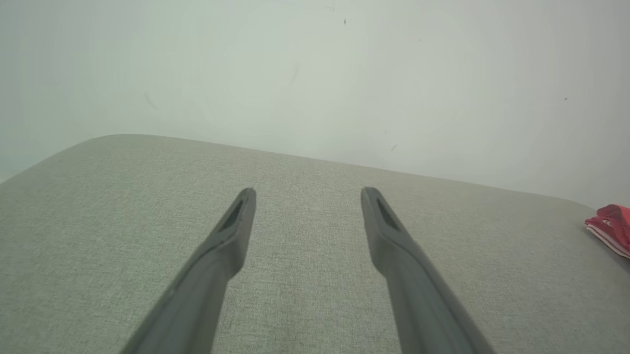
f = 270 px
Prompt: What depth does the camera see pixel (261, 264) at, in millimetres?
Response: 235 mm.

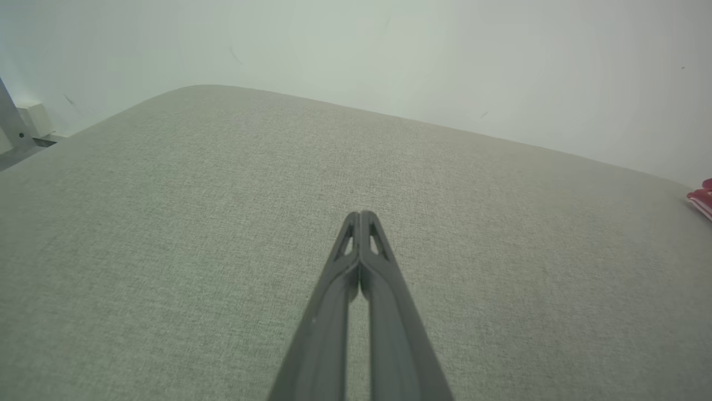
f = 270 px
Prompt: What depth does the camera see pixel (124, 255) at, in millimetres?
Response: 180 mm.

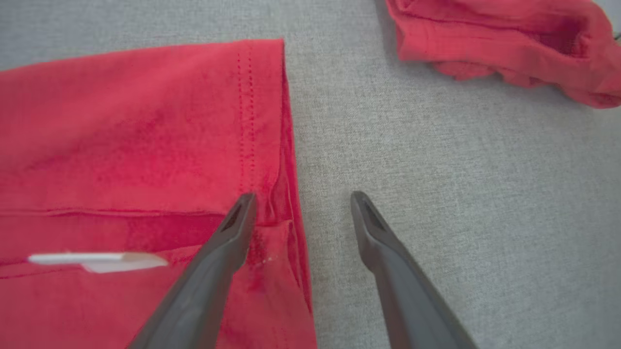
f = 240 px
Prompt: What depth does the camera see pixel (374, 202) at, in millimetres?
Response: 119 mm.

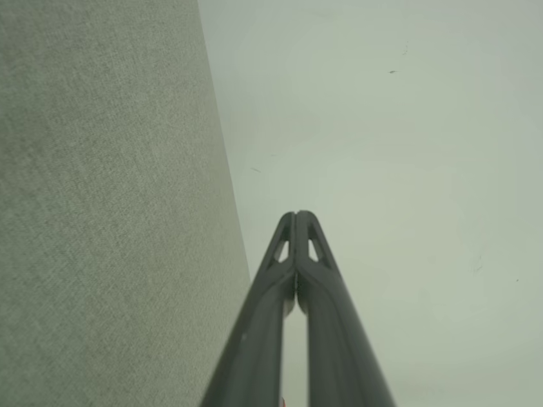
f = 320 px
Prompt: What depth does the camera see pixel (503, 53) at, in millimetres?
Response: 435 mm.

